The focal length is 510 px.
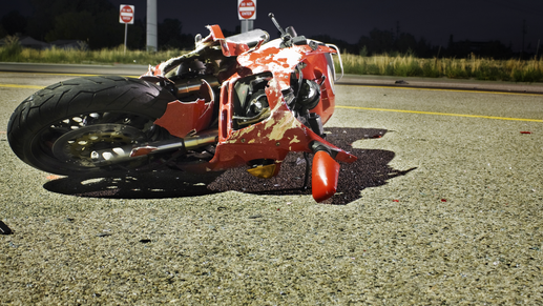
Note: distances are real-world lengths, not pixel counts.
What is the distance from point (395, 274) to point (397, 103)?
6.57 metres

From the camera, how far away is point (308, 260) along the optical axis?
7.18 feet

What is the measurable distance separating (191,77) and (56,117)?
35.6 inches

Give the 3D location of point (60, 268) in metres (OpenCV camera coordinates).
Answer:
(-0.85, 0.47, 2.11)

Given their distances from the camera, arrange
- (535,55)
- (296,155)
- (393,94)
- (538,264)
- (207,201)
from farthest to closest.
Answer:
(535,55), (393,94), (296,155), (207,201), (538,264)

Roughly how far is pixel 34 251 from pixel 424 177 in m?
2.54

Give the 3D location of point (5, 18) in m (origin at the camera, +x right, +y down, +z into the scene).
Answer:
(-35.65, -18.08, 68.96)

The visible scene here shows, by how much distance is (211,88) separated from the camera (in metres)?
3.31

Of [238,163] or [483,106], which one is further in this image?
[483,106]

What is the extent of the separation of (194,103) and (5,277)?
141 centimetres

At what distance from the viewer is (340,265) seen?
2.13 m

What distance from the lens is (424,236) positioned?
2476 millimetres

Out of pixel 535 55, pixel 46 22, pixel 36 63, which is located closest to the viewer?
pixel 535 55

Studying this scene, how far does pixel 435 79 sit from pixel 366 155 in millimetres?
12335

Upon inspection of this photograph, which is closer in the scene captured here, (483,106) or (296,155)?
(296,155)

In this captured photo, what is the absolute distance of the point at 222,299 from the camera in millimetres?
1850

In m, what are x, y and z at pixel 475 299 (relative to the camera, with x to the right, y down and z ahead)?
(0.75, 0.53, 1.84)

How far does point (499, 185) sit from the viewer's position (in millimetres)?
3405

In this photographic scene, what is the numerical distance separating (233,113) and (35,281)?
144 cm

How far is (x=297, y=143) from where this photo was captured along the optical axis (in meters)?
3.06

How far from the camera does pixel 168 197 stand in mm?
3092

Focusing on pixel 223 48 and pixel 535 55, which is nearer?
pixel 223 48

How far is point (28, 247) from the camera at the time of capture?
7.63ft
